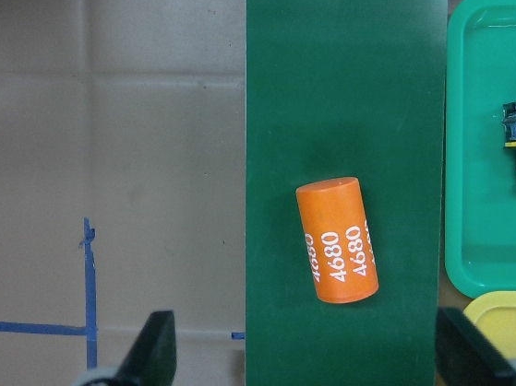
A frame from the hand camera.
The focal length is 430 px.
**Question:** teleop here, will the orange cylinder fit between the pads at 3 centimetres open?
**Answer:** Nope.

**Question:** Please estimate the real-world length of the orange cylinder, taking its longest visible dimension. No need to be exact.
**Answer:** Approximately 9 centimetres.

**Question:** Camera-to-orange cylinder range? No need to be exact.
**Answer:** Approximately 29 centimetres.

